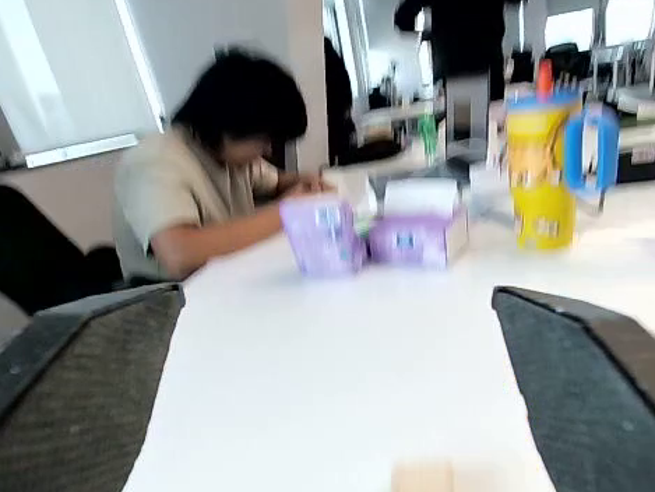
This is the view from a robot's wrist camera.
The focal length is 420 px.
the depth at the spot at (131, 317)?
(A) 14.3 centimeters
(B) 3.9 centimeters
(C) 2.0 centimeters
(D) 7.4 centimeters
D
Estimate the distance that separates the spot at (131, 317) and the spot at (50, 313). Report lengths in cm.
1.2 centimeters
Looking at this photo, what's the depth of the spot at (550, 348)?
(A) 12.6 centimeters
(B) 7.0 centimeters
B
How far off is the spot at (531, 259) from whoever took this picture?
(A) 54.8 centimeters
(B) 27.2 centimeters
A
